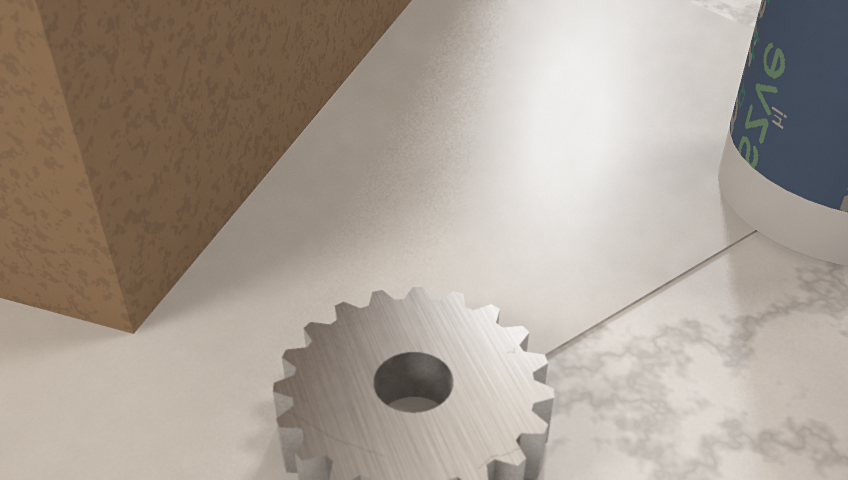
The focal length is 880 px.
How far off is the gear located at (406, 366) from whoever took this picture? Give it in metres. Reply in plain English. Looks like 0.17 metres.
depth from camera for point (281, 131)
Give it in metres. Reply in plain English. It's 0.24 metres away.
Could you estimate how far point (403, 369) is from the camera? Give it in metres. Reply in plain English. Estimated at 0.17 metres.
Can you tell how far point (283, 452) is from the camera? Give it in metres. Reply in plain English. Roughly 0.16 metres from the viewpoint.
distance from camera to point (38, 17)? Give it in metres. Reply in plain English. Approximately 0.15 metres.
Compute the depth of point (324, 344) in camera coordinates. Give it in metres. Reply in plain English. About 0.17 metres.
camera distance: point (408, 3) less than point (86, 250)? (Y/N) N.
